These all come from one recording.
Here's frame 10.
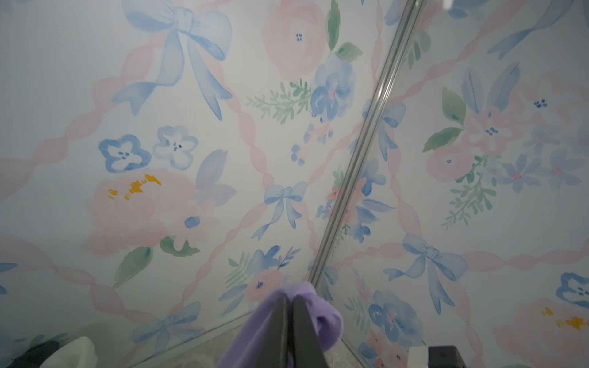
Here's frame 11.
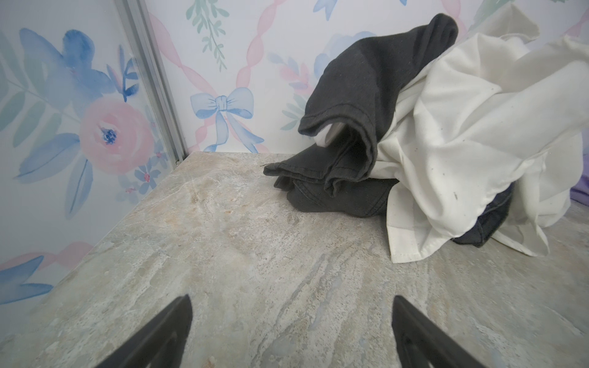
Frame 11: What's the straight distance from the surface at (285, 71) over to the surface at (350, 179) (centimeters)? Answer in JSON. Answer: {"result_cm": 30.3}
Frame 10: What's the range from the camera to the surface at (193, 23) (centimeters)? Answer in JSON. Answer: {"result_cm": 31.2}
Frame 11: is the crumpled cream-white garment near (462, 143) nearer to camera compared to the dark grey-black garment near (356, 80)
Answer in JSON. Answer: {"result": true}
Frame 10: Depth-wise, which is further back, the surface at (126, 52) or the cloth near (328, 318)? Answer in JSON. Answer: {"result": "surface at (126, 52)"}
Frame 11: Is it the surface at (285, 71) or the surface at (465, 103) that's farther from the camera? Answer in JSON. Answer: {"result": "surface at (285, 71)"}
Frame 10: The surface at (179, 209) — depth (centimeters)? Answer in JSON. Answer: {"result_cm": 40.8}
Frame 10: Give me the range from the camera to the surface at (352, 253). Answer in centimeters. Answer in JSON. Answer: {"result_cm": 71.3}
